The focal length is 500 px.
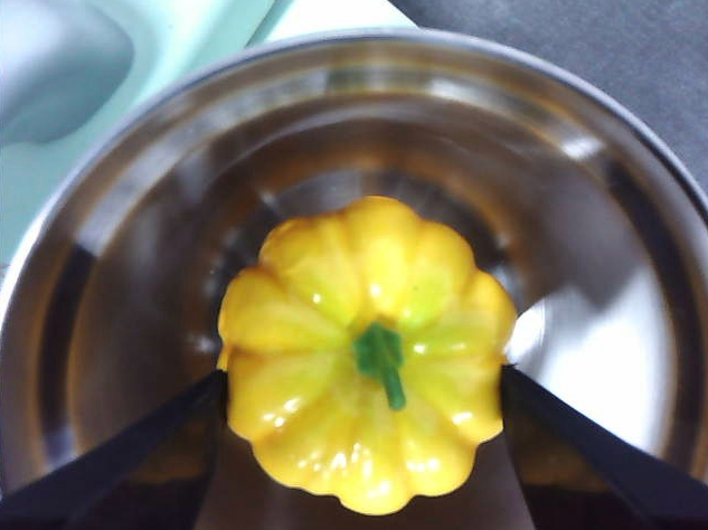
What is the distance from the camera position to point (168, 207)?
122 mm

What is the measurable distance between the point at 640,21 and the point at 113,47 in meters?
0.219

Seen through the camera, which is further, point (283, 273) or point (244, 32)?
point (244, 32)

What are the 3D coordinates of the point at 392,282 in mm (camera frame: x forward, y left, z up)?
(115, -9, -4)

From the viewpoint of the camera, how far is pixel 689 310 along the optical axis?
0.358 ft

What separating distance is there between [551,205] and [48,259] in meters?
0.119

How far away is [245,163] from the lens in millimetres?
130

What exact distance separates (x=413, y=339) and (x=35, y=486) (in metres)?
0.075

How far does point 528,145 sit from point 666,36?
16.4 cm

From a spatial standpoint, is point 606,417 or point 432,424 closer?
point 432,424

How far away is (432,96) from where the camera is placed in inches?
4.44

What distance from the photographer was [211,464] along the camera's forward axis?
0.113 meters

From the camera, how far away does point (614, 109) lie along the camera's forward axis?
0.096 meters

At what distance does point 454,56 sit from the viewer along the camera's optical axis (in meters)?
0.096

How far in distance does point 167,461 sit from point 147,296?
0.057 m

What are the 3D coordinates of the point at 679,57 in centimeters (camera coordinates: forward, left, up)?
(22.8, -14.9, 9.5)

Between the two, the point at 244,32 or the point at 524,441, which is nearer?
the point at 524,441

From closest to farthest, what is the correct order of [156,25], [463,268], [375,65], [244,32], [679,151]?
[375,65]
[463,268]
[156,25]
[244,32]
[679,151]

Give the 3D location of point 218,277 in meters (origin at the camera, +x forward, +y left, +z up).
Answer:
(0.168, 0.045, -0.004)

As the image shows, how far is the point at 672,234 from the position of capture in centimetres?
10.6

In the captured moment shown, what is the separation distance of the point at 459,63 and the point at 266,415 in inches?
3.23

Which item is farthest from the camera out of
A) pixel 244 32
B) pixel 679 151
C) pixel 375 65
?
pixel 679 151

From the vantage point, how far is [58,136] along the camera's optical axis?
139 mm
